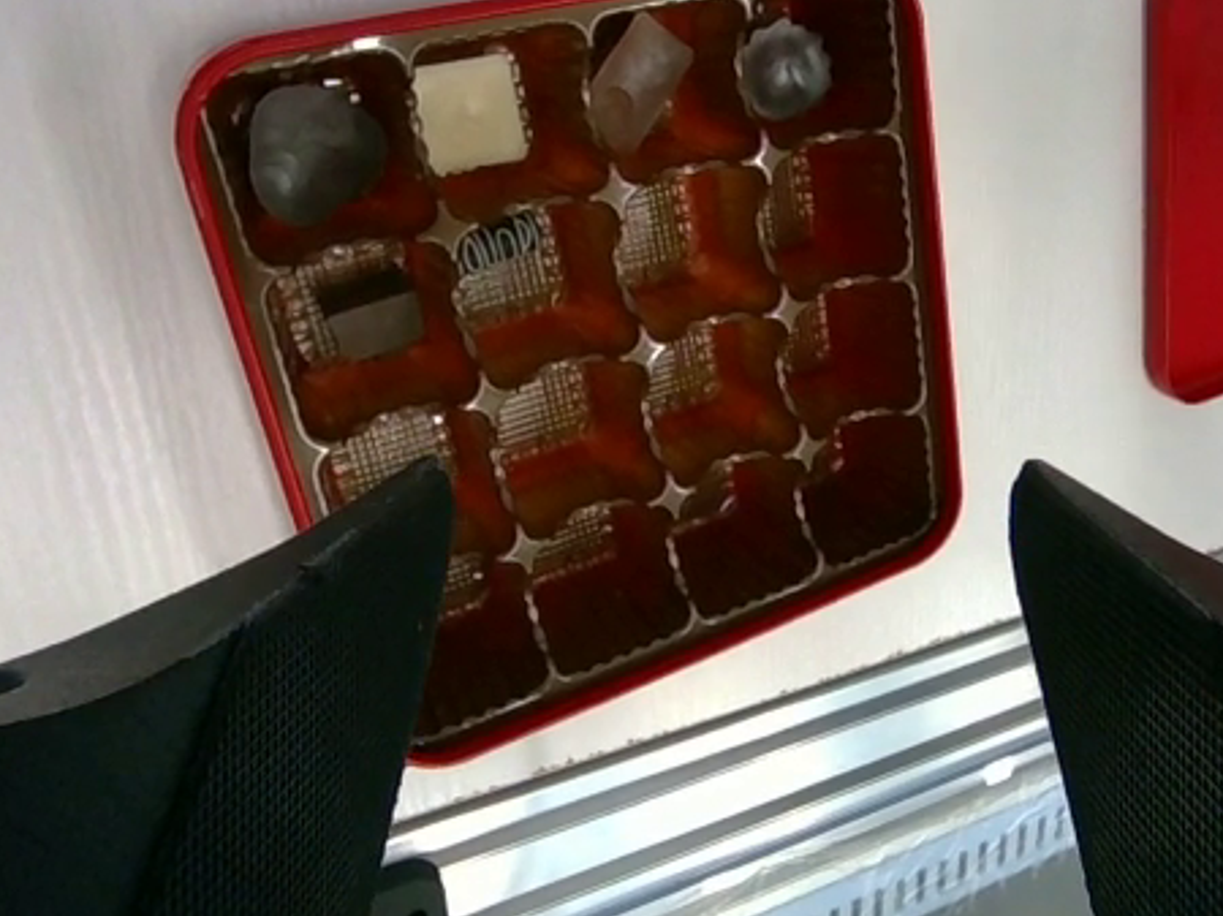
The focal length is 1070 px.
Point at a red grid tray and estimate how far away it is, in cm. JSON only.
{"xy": [928, 341], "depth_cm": 31.9}
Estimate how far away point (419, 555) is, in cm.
12.5
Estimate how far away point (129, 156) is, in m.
0.257
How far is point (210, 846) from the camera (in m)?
0.076
